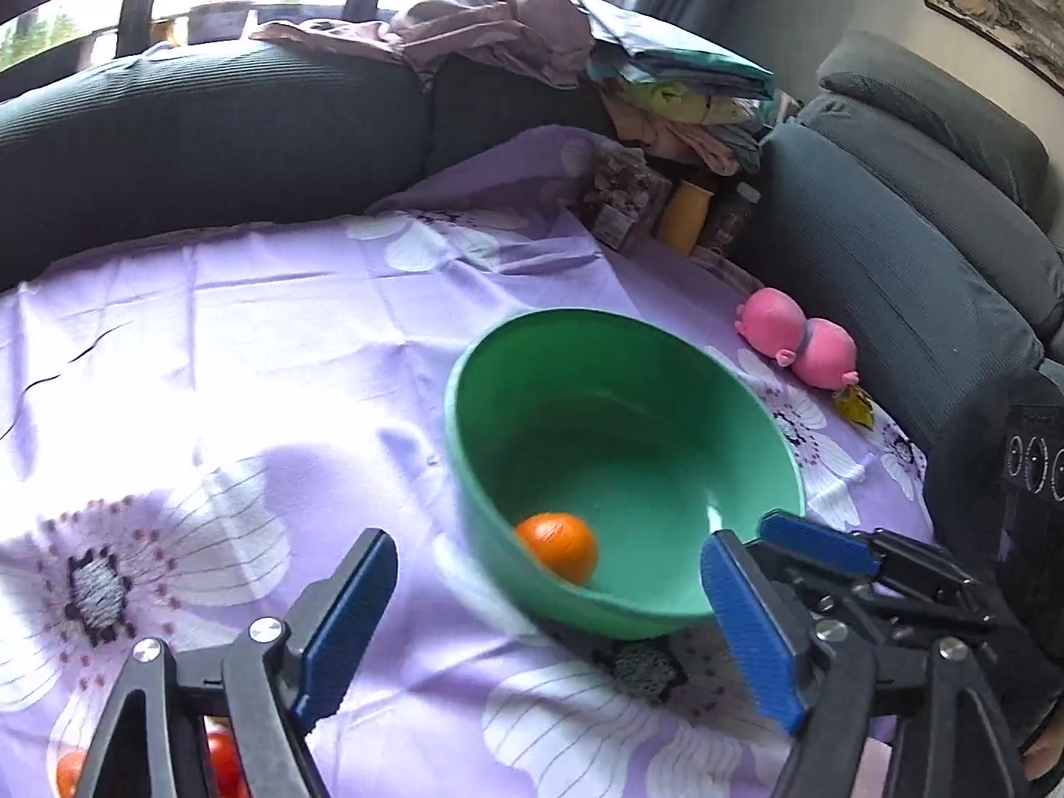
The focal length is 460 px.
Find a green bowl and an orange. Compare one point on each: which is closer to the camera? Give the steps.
Green bowl: pixel (629, 327), depth: about 30.3 cm
Orange: pixel (559, 546), depth: about 20.5 cm
Depths: 20.5 < 30.3
Closer: orange
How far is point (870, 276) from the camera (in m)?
0.58
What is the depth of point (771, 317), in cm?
51.5
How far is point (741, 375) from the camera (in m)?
0.46
